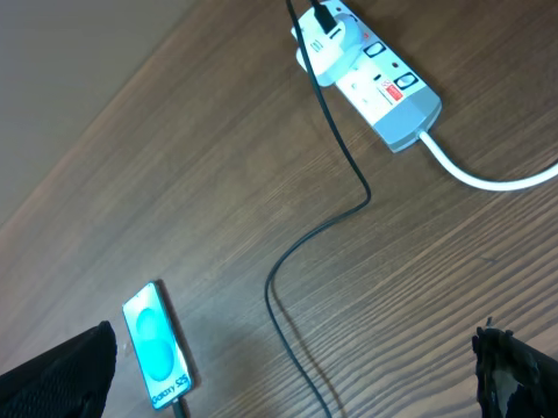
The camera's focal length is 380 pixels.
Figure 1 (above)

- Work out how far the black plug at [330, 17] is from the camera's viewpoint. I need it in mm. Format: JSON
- {"result_mm": 370}
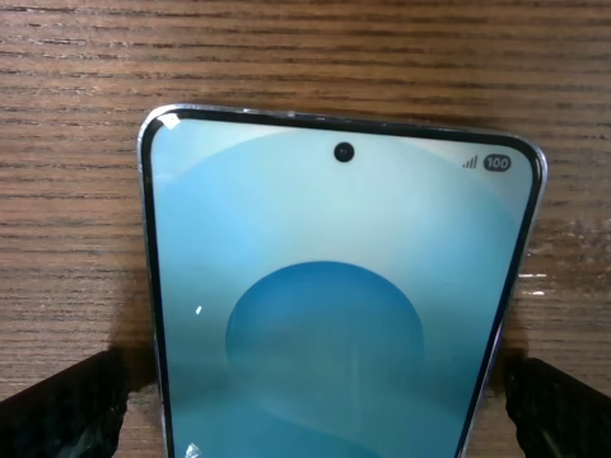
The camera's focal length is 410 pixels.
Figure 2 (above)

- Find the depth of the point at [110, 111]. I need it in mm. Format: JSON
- {"result_mm": 78}
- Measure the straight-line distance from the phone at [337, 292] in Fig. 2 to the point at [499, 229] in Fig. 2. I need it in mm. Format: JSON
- {"result_mm": 33}
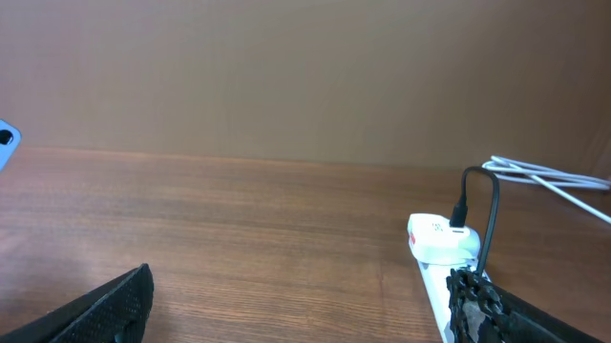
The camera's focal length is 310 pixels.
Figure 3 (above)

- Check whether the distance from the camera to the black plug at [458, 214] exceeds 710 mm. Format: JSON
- {"result": false}
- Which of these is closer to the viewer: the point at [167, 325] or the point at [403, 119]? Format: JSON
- {"result": "point at [167, 325]"}
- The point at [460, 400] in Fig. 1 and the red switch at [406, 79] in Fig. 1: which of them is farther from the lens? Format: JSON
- {"result": "red switch at [406, 79] in Fig. 1"}
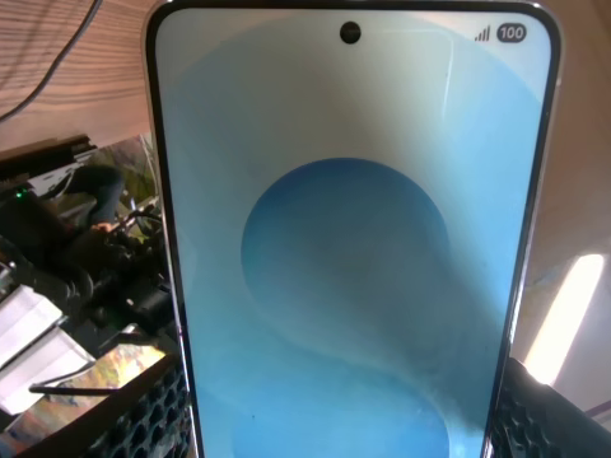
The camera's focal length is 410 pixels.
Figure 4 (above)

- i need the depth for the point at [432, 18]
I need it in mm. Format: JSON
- {"result_mm": 63}
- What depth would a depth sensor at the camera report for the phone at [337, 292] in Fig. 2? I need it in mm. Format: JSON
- {"result_mm": 82}
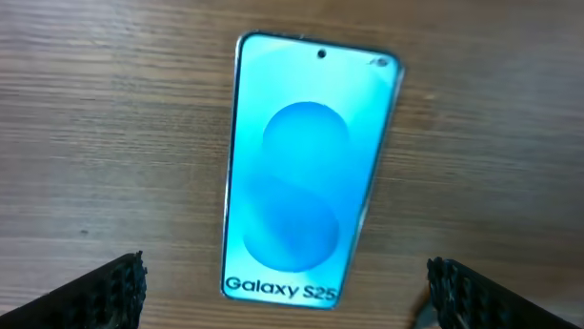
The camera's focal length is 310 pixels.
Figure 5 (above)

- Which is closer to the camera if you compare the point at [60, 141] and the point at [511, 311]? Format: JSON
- {"result": "point at [511, 311]"}
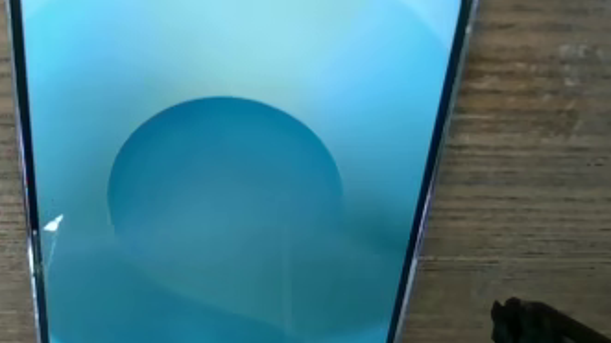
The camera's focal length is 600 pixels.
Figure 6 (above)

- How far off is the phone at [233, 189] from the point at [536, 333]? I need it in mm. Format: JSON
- {"result_mm": 53}
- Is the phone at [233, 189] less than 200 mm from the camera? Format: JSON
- {"result": true}
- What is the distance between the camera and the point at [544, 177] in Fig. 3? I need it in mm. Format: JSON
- {"result_mm": 571}
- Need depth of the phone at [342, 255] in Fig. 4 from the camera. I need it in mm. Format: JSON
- {"result_mm": 80}
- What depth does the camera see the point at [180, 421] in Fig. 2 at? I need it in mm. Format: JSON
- {"result_mm": 96}
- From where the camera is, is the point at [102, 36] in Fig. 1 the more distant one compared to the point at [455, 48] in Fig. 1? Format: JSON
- {"result": true}
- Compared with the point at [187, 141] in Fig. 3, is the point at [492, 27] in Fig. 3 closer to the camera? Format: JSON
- {"result": true}
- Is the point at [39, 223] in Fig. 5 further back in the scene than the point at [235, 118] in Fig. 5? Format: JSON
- {"result": true}
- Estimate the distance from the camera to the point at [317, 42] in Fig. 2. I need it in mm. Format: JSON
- {"result_mm": 72}
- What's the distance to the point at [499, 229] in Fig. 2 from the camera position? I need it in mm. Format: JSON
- {"result_mm": 74}
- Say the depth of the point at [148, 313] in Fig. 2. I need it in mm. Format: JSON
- {"result_mm": 93}
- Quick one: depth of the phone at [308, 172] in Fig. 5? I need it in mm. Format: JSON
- {"result_mm": 149}
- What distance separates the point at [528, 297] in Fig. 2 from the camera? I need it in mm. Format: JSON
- {"result_mm": 89}
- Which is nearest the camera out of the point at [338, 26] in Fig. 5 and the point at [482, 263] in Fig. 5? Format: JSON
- {"result": "point at [338, 26] in Fig. 5"}
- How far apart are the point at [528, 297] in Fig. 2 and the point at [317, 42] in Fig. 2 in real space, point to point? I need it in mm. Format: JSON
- {"result_mm": 69}
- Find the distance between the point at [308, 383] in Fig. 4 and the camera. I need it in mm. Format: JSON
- {"result_mm": 91}
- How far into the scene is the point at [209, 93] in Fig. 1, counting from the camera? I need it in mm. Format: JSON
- {"result_mm": 533}
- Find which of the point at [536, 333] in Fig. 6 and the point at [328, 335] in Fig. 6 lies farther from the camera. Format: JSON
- {"result": "point at [328, 335] in Fig. 6"}
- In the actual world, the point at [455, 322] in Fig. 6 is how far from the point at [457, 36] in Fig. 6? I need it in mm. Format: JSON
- {"result_mm": 66}
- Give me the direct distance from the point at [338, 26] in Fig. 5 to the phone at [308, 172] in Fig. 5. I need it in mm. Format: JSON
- {"result_mm": 66}
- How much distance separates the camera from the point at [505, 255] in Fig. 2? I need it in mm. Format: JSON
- {"result_mm": 76}
